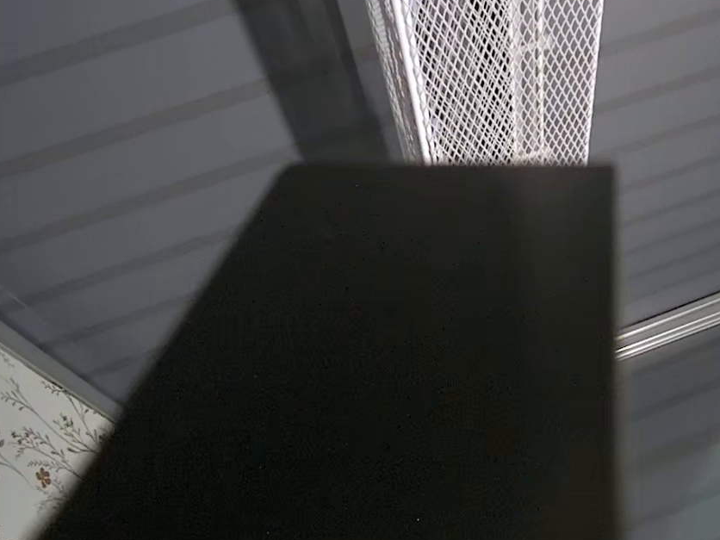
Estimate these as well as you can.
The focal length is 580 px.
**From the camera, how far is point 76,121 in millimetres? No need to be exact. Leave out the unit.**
434

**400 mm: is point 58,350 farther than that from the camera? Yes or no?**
yes

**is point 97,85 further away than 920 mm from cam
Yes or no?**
no

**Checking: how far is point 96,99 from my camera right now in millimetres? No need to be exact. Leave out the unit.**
426

